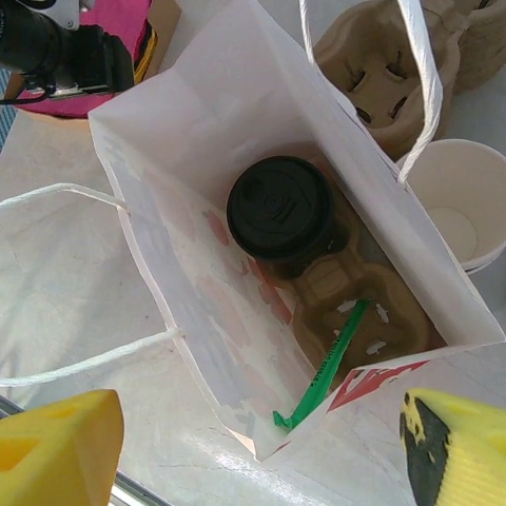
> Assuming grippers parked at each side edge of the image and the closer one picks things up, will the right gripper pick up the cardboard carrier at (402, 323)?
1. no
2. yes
2. yes
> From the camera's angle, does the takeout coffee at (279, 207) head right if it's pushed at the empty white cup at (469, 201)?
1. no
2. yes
2. yes
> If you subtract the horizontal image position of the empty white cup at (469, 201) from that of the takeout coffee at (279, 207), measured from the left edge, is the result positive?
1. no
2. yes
1. no
